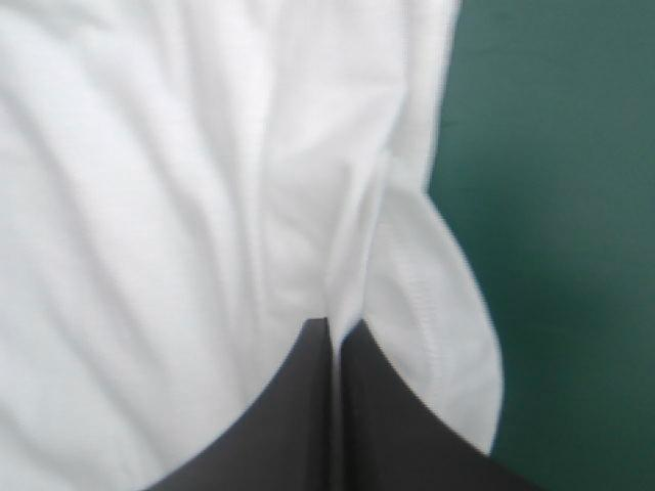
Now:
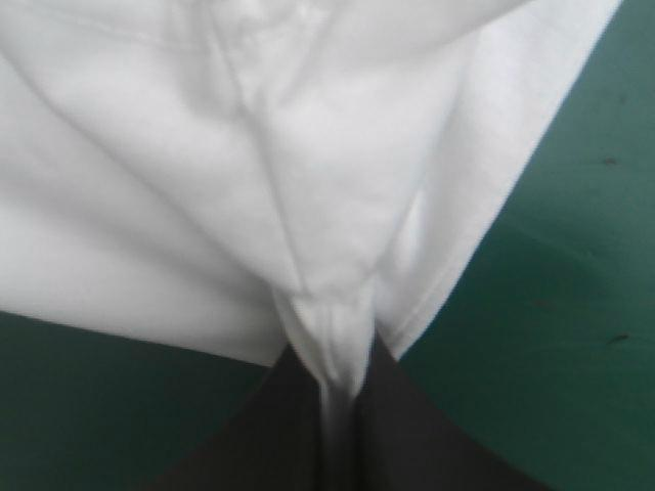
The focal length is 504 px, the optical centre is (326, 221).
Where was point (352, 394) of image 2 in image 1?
on the gripper
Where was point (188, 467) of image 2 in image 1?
on the gripper
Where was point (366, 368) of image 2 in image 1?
on the gripper
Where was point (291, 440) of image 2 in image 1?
on the gripper
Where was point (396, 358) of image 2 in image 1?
on the gripper
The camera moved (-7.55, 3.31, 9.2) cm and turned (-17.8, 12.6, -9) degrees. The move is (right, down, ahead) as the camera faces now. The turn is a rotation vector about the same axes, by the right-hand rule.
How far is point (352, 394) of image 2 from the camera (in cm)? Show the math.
Match in image 1: it moves with the camera, so can't triangulate
Depth ≈ 9.1 cm
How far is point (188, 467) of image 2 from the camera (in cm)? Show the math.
Match in image 1: it moves with the camera, so can't triangulate
Depth ≈ 6.4 cm
